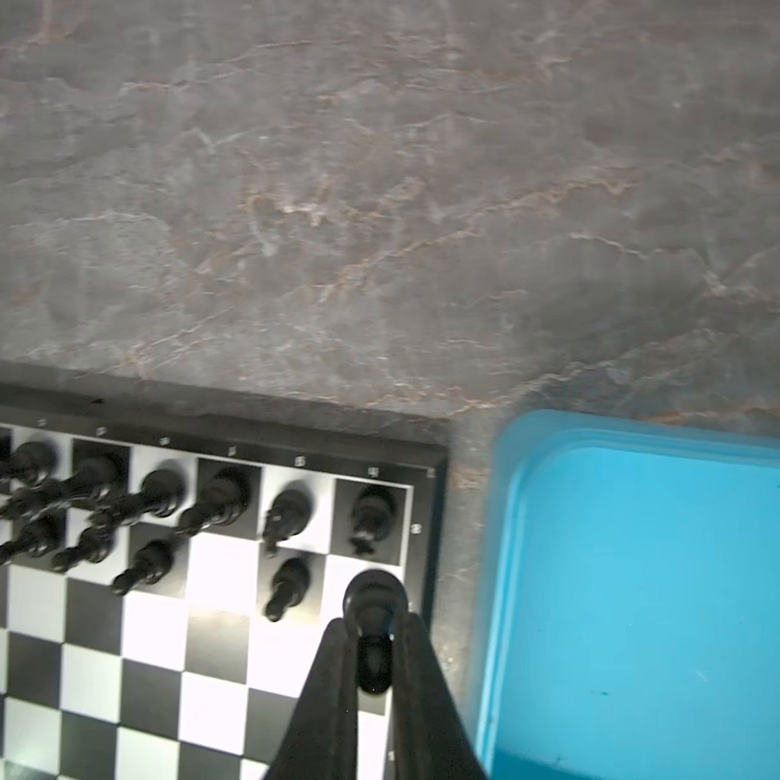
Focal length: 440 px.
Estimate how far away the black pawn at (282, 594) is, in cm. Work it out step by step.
Real size ≈ 2.6 cm
Edge pixels: (267, 618), (304, 563)
Size in the image = √((304 − 267)² + (618 − 563)²) = 66 px
Distance from the camera = focal length × real size / size in the image = 440 × 2.6 / 66 = 17.3 cm
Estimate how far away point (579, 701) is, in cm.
18.6
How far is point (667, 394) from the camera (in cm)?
17.6
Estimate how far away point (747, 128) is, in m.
0.166
